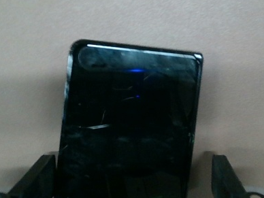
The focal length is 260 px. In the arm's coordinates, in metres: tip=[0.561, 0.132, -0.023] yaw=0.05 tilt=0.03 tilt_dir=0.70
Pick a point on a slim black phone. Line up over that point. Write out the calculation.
Slim black phone: pixel (128, 132)
Going straight down, the gripper lands at: (134, 161)
Offset right in the image ~ -0.002 m
Offset up in the image ~ 0.026 m
Image right, in the arm's axes = (cos(yaw), sin(yaw)) = (cos(0.05), sin(0.05)) = (0.999, 0.050)
Image up, in the arm's axes = (-sin(yaw), cos(yaw)) = (-0.050, 0.999)
Move = offset right * image right + offset up * image up = -0.002 * (0.999, 0.050) + 0.026 * (-0.050, 0.999) = (-0.003, 0.026) m
Target = tip + move = (0.561, 0.132) + (-0.003, 0.026) = (0.558, 0.158) m
Distance to move = sqrt((-0.003)**2 + 0.026**2) = 0.026 m
Lined up before moving (within 0.02 m)? 0.026 >= 0.02, so no
